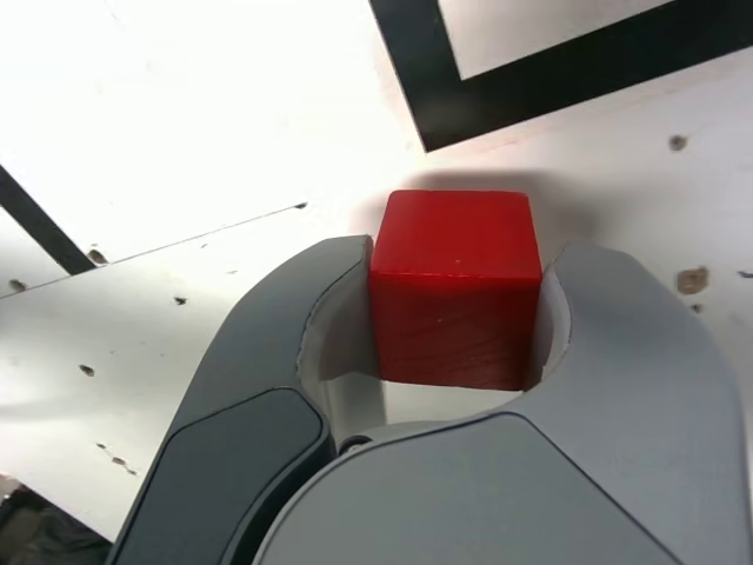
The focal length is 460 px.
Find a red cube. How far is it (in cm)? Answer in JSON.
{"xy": [455, 267], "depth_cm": 10.6}
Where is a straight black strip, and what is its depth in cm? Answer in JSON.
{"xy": [19, 205], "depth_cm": 20.4}
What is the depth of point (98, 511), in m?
0.444
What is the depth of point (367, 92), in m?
0.145
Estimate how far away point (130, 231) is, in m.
0.201
